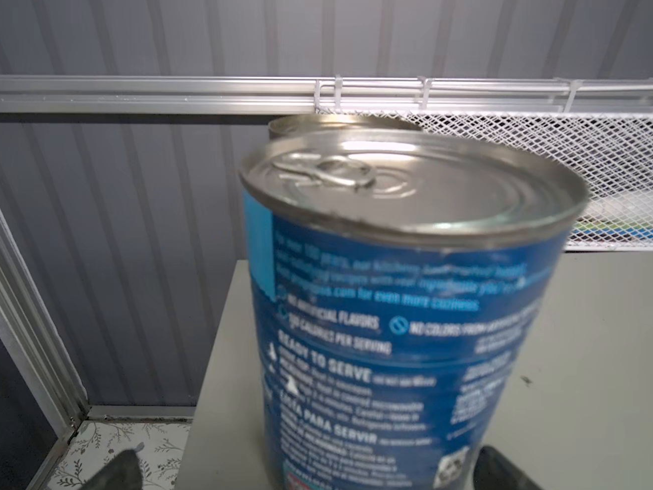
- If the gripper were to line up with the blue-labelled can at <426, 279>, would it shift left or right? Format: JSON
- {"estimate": "right"}
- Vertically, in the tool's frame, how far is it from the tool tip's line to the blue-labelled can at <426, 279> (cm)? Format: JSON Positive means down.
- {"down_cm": -5.9}
